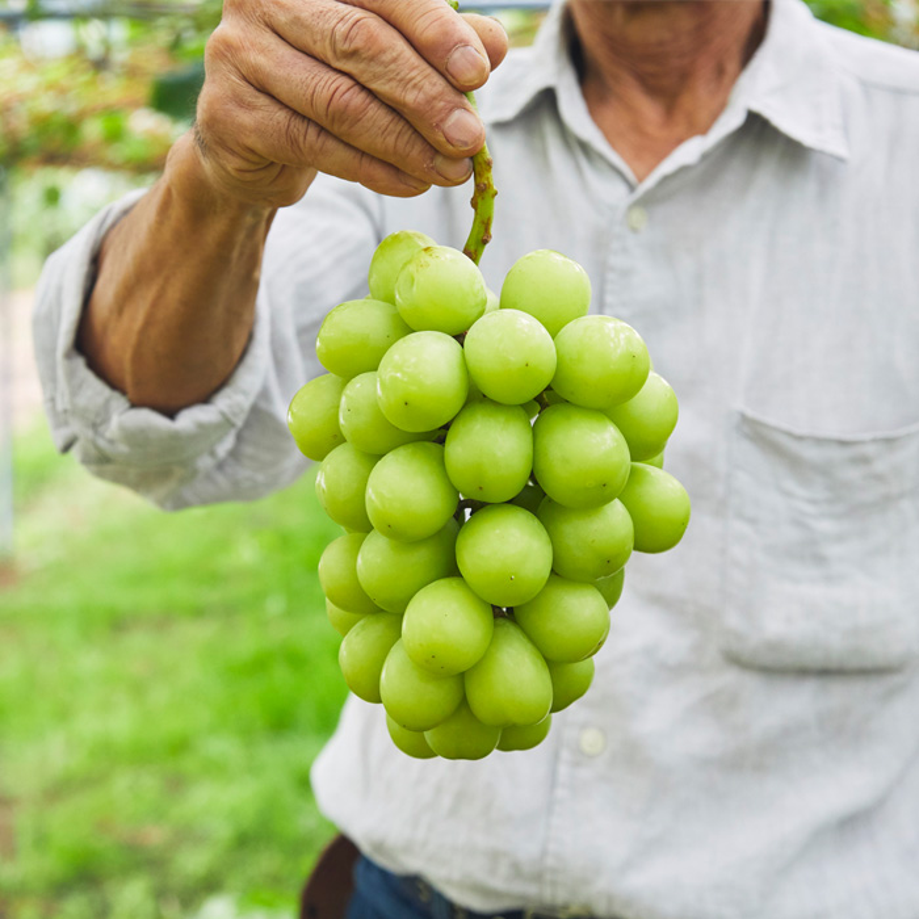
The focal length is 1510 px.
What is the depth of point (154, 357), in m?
0.608
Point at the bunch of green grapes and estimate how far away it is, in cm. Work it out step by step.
Position in the image: (482, 491)
Edge pixels: (474, 263), (474, 755)
Size in pixels = 755 - 263 = 492 px
Physical size: about 15.0 cm
Depth = focal length * physical size / size in pixels = 1510 * 15.0 / 492 = 46.0 cm
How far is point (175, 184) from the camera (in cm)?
55.8
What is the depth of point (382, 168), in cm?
49.1
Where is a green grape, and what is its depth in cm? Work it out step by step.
Position in the image: (504, 554)
Edge pixels: (486, 507), (521, 601)
Size in pixels = sqrt((521 - 486)^2 + (601 - 507)^2) = 100 px
Physical size: about 3.0 cm
Depth = focal length * physical size / size in pixels = 1510 * 3.0 / 100 = 45.3 cm
